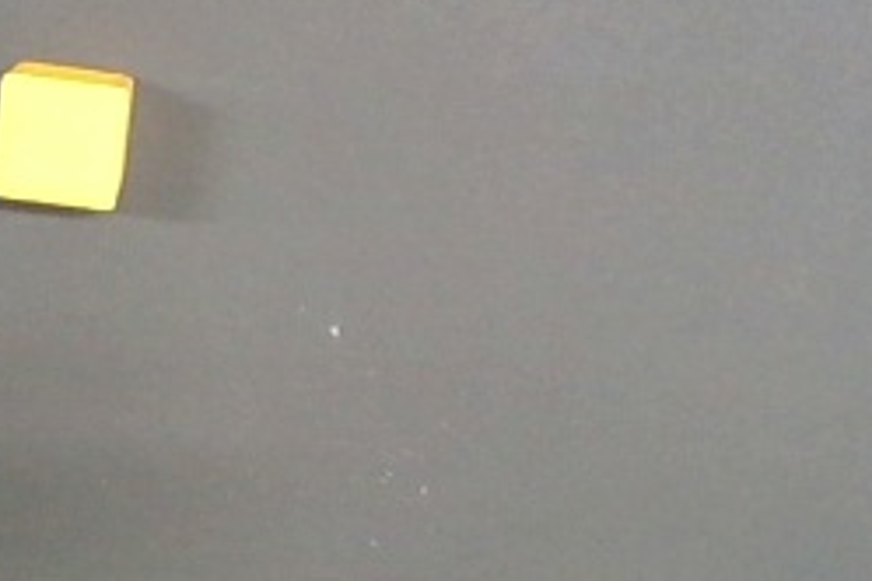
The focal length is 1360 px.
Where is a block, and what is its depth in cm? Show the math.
Position in the image: (61, 120)
Endpoints: (53, 203), (70, 68)
Apparent size = √((70 − 53)² + (203 − 68)²) = 136 px
Physical size ≈ 5.4 cm
Distance from the camera = focal length × physical size ÷ apparent size = 1360 × 5.4 ÷ 136 = 54.0 cm
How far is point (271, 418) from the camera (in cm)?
61.8
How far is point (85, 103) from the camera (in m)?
0.539
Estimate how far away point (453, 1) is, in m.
0.587
